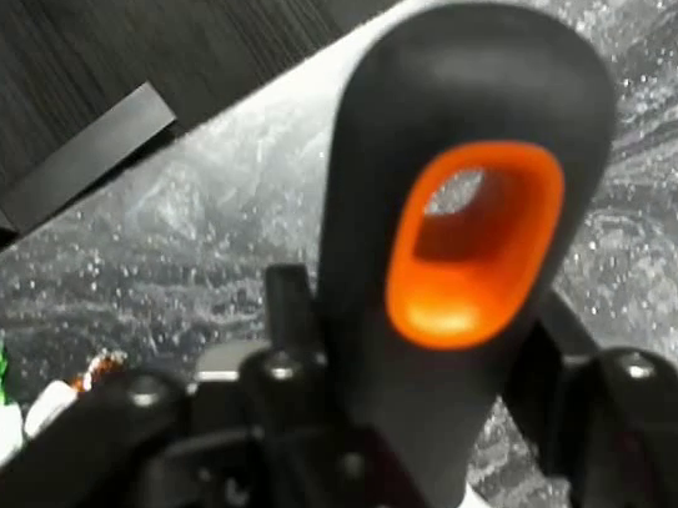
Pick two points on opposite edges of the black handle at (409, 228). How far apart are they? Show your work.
Real span ≈ 3.7 cm
Edge pixels: (326, 192), (549, 290)
Apparent span = √((549 − 326)² + (290 − 192)²) = 244 px
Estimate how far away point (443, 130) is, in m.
0.12
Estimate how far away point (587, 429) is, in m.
0.13
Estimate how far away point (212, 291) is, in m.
0.35
